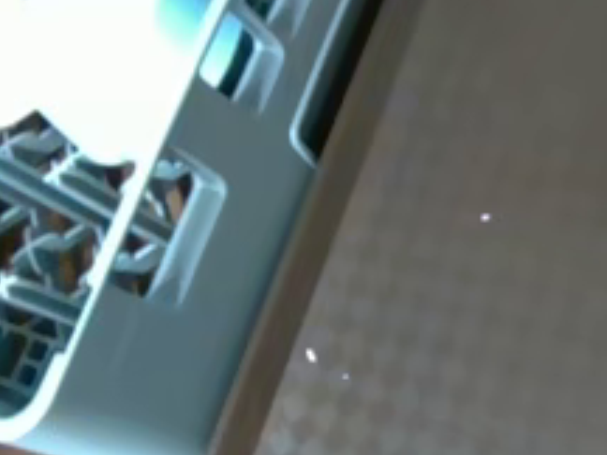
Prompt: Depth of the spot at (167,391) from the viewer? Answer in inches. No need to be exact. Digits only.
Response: 16

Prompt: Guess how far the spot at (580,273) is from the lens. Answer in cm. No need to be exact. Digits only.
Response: 38

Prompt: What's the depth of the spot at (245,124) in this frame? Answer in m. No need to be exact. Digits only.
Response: 0.43

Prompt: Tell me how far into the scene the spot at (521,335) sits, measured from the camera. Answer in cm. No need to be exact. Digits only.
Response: 38

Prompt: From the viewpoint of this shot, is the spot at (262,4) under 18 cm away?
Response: no

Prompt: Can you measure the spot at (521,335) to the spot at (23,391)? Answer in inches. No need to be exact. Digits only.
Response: 10

